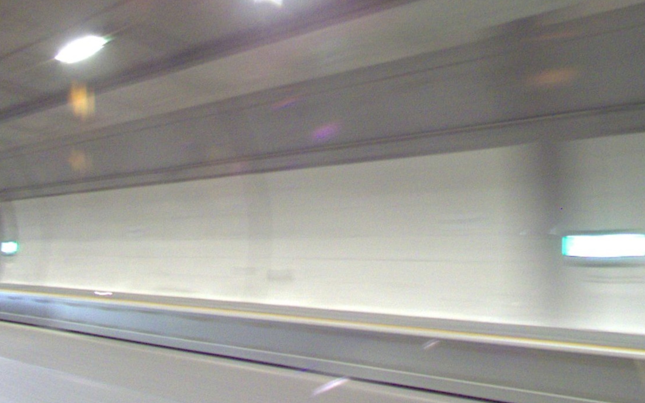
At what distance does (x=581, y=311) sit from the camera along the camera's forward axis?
933 cm

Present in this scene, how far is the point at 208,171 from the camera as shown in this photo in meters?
14.4

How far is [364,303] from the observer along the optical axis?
457 inches

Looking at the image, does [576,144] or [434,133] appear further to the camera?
[434,133]

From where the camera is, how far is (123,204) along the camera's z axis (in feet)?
54.9

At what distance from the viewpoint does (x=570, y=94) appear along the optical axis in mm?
9288

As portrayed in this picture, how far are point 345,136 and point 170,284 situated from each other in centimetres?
662

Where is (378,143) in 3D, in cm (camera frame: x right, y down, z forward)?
(107, -109, 1145)

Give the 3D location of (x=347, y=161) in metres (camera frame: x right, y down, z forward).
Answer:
(0.49, -0.77, 11.99)

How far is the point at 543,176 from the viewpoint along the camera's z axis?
32.4 ft

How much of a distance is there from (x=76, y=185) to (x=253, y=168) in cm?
738

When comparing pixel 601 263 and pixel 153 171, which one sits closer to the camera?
pixel 601 263

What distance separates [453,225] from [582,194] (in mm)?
2217

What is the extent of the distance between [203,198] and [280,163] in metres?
2.78

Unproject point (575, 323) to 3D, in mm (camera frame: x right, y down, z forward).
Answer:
(3946, 1856, 9290)

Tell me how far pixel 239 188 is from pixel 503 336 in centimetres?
729

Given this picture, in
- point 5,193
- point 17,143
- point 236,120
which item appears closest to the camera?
point 236,120

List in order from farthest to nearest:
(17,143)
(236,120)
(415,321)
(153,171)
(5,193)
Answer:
(5,193), (17,143), (153,171), (236,120), (415,321)

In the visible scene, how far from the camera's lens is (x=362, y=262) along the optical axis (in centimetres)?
1190

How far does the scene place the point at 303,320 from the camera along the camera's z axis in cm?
1085

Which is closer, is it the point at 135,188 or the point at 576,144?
the point at 576,144

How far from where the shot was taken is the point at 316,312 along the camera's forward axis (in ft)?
38.1

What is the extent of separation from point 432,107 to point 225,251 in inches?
250
